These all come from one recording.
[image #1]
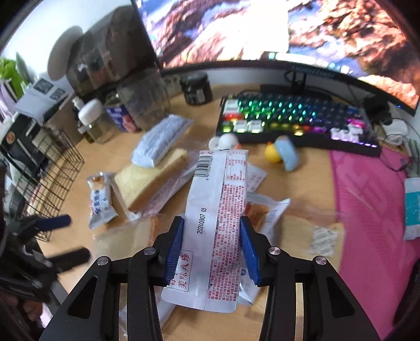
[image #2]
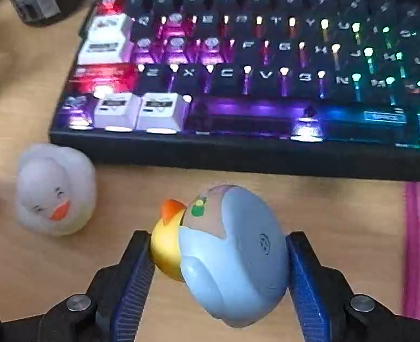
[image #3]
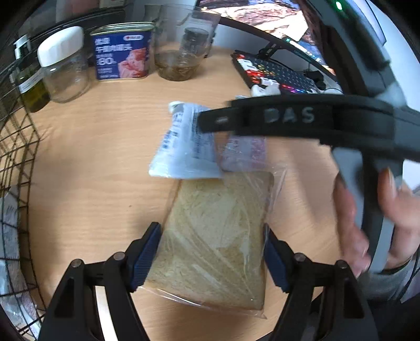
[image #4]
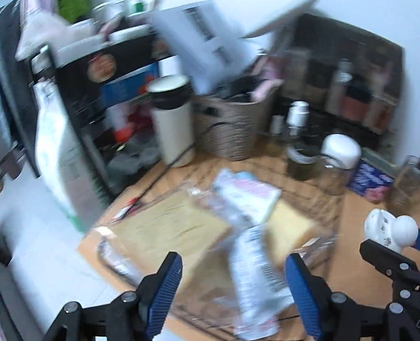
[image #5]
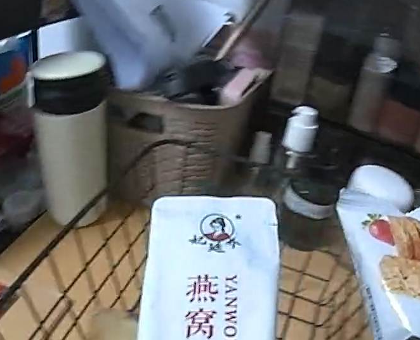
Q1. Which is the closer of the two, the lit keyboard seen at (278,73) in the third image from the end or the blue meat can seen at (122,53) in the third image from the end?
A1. the blue meat can

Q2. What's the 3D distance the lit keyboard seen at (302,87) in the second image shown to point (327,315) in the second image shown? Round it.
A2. roughly 11 centimetres

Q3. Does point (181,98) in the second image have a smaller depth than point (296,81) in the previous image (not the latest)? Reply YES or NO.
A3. YES

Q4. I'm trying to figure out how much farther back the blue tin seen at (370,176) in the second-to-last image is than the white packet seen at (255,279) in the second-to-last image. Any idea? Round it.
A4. roughly 15 centimetres

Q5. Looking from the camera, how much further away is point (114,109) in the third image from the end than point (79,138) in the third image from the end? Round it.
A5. roughly 3 centimetres

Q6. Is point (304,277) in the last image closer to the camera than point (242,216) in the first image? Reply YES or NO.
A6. NO

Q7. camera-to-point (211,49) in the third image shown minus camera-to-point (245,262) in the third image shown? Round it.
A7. roughly 22 centimetres

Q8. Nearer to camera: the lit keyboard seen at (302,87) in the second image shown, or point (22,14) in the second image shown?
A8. the lit keyboard seen at (302,87) in the second image shown

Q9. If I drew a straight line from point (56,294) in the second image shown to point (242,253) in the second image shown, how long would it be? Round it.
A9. roughly 11 centimetres

